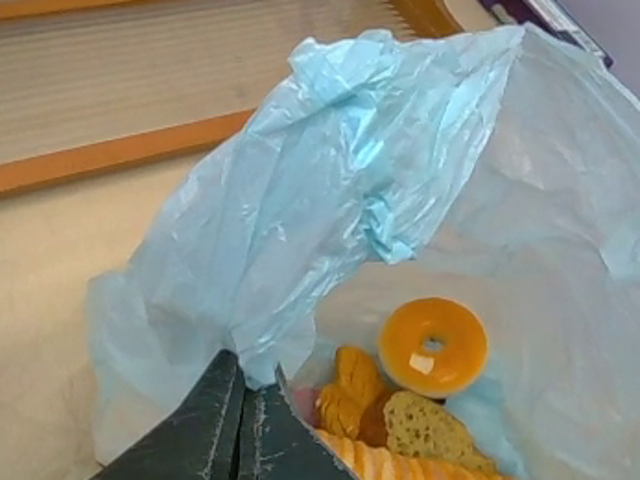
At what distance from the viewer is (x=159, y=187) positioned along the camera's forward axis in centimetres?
53.2

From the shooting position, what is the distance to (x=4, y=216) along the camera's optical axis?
0.48m

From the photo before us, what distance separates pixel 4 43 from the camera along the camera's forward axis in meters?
0.57

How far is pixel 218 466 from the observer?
87 millimetres

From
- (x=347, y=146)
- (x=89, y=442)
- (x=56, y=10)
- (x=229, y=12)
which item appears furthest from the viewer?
(x=229, y=12)

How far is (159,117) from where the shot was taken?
57.3 centimetres

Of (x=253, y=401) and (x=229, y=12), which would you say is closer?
(x=253, y=401)

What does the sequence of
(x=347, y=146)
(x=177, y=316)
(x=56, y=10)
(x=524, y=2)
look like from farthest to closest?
(x=524, y=2), (x=56, y=10), (x=177, y=316), (x=347, y=146)

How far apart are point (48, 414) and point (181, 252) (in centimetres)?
33.0

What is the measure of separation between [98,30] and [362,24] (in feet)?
0.85

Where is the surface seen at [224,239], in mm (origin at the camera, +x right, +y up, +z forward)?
(-16, 0, 120)

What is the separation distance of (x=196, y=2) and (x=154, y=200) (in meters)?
0.24

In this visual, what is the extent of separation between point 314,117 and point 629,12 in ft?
2.48

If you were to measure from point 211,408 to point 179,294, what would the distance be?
0.03 metres

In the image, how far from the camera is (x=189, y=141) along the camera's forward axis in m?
0.54

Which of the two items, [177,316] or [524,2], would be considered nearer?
[177,316]

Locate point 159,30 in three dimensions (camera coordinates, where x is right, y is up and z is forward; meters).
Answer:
(-0.142, 0.185, 0.630)

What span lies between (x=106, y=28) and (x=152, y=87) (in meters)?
0.08

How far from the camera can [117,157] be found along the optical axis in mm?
513

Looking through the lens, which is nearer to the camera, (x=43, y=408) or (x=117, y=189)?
(x=43, y=408)

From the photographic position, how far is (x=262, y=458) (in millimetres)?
89

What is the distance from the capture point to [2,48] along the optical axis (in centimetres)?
56.6

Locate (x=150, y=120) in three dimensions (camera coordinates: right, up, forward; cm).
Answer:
(-13.6, 9.5, 56.9)
